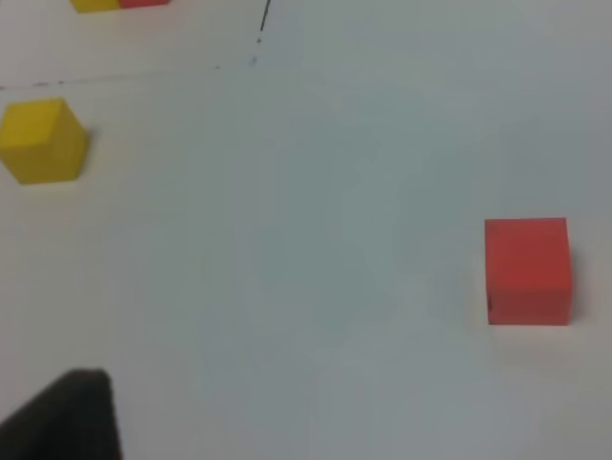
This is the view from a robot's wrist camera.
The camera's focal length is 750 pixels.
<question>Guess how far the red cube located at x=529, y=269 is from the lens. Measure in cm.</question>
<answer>35.3</answer>
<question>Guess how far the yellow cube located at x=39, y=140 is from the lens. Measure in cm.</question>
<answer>46.0</answer>
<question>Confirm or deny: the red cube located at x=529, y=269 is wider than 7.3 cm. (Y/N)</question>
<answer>N</answer>
